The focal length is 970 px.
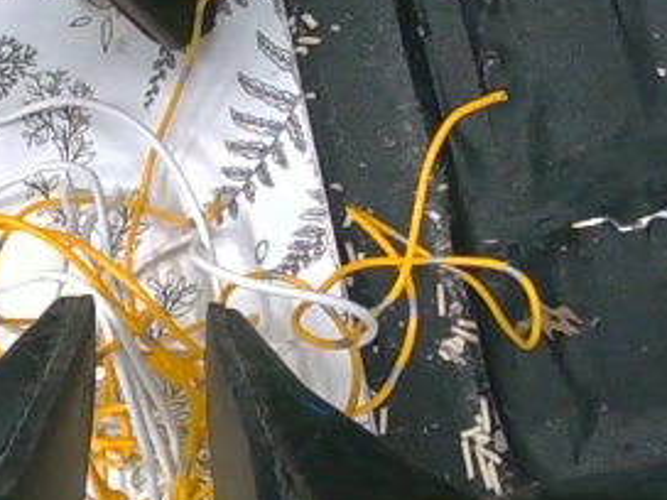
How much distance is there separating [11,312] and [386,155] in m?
0.09

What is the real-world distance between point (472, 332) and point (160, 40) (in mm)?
90

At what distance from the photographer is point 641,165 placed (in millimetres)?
209

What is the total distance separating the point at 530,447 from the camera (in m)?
0.21

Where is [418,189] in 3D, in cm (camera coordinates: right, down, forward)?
(1.8, -1.3, 21.6)

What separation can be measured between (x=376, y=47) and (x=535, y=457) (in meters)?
0.09

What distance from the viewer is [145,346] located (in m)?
0.20

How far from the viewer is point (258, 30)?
0.680ft

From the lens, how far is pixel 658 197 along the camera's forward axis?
20.8 cm

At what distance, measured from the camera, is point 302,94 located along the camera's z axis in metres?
0.22

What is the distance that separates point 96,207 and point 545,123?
9.7 centimetres

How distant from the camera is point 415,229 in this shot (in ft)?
0.70

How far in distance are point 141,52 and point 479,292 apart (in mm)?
89

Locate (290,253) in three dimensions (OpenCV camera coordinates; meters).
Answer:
(-0.009, 0.001, 0.206)

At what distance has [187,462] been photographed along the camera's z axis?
0.20 meters

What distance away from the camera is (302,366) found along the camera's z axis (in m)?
0.20

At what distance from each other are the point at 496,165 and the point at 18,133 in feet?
0.34

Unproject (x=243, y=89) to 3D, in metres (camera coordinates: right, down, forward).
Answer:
(-0.019, -0.035, 0.207)
